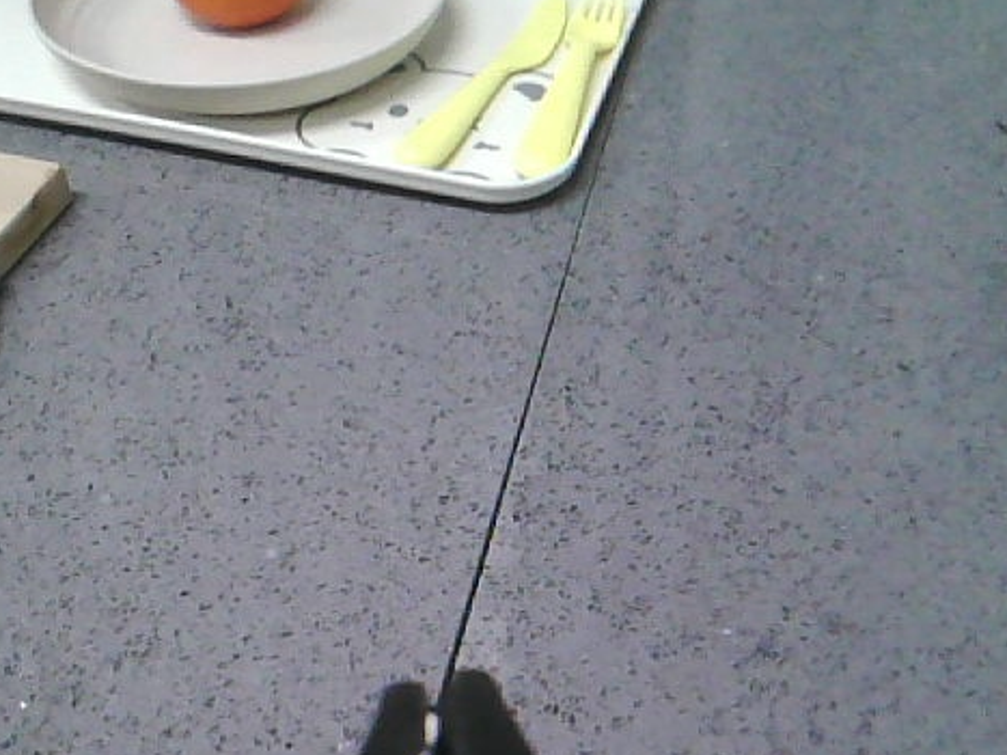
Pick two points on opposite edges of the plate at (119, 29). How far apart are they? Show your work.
Actual size ≈ 17.0 cm
Edges: (46, 44), (415, 44)
Apparent size = 415 − 46 = 369 px
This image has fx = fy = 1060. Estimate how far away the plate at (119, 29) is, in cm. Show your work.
Depth = focal length × actual size / apparent size = 1060 × 17.0 / 369 = 48.8 cm
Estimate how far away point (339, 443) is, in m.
0.353
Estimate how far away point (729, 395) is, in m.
0.367
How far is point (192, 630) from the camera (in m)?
0.306
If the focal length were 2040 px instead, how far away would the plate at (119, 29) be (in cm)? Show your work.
Depth = focal length × actual size / apparent size = 2040 × 17.0 / 369 = 94.0 cm
